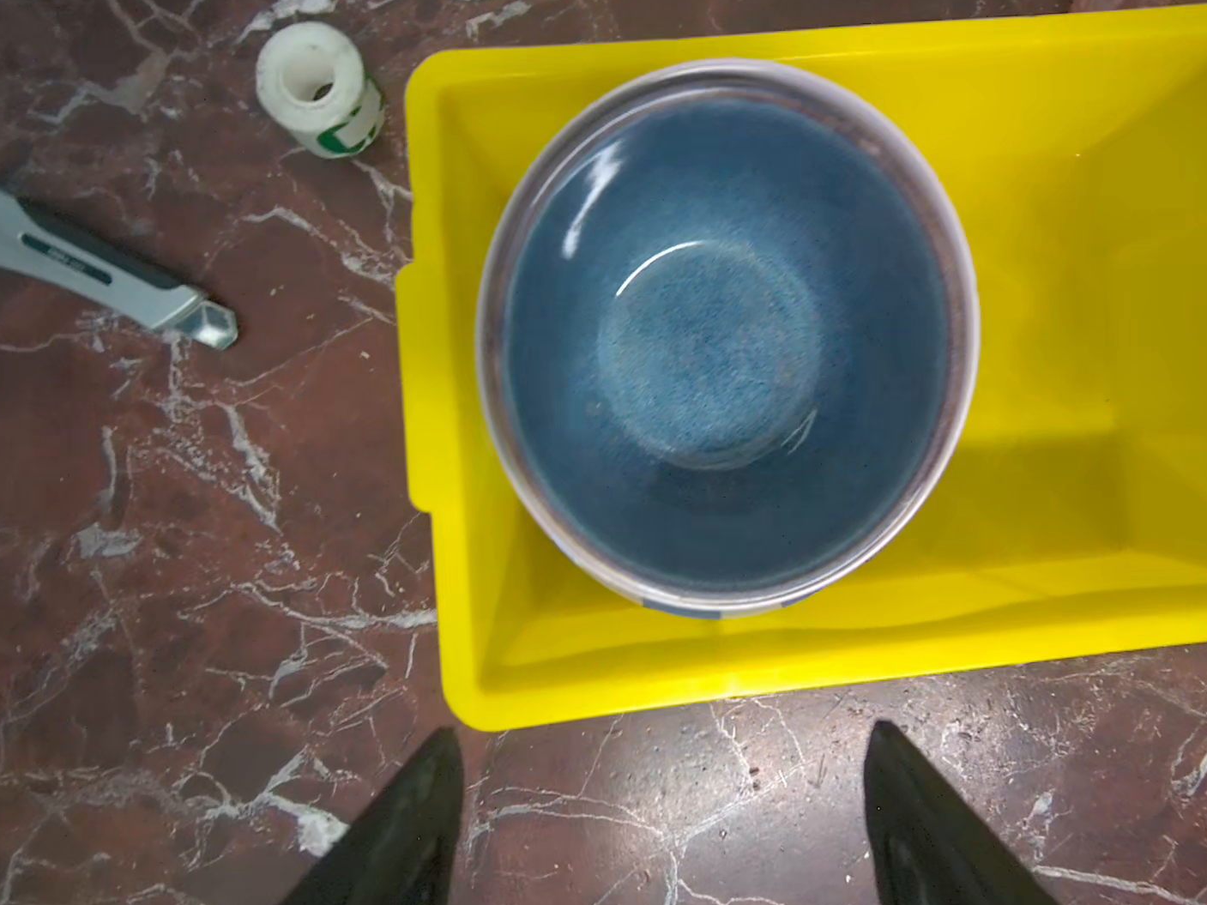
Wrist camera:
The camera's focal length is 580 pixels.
Which of the two, the dark blue glazed bowl at [729, 334] or the small white tape roll, is physically smaller?
A: the dark blue glazed bowl B: the small white tape roll
-> B: the small white tape roll
Horizontally, relative to the dark blue glazed bowl at [729, 334], is the small white tape roll left or right in the picture?
A: right B: left
-> B: left
